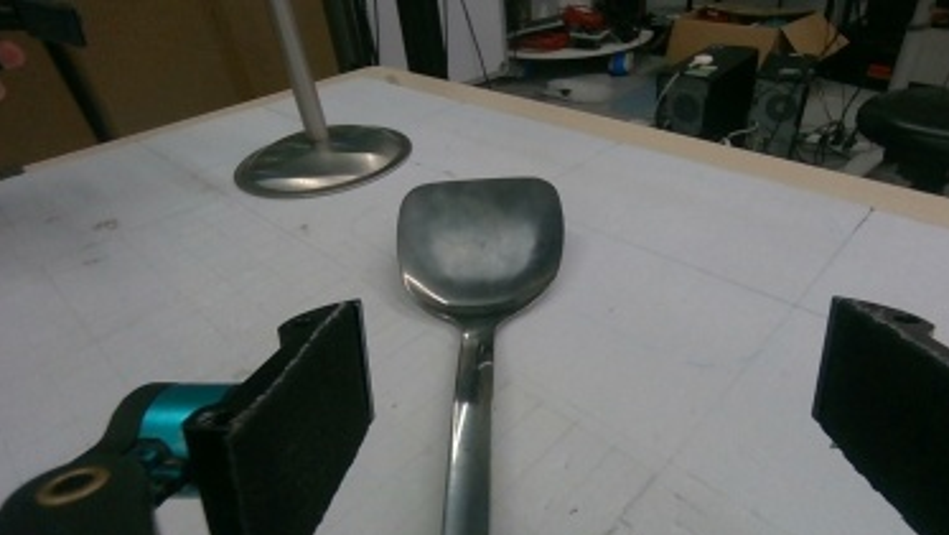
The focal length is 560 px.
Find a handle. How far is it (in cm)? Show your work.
Position in the image: (464, 531)
Edge pixels: (449, 467), (490, 468)
Span in pixels = √((490 − 449)² + (468 − 467)²) = 41 px
True span ≈ 1.5 cm
Distance from the camera = focal length × true span ÷ span in pixels = 560 × 1.5 ÷ 41 = 20.5 cm
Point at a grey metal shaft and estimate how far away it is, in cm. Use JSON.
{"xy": [304, 87], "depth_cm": 44.1}
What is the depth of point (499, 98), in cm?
58.0
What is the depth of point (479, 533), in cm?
19.0
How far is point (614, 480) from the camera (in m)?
0.208
